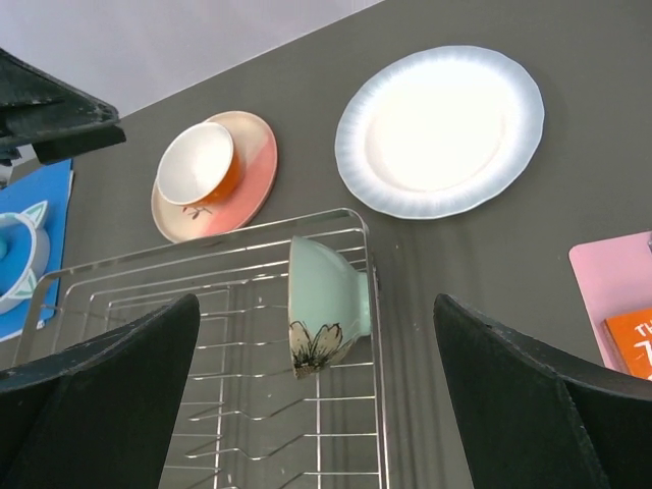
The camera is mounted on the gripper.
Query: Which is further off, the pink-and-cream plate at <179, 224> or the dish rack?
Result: the pink-and-cream plate
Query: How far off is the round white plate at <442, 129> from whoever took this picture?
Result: 0.427 m
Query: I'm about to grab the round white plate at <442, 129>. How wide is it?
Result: 0.207 m
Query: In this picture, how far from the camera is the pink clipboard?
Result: 0.334 m
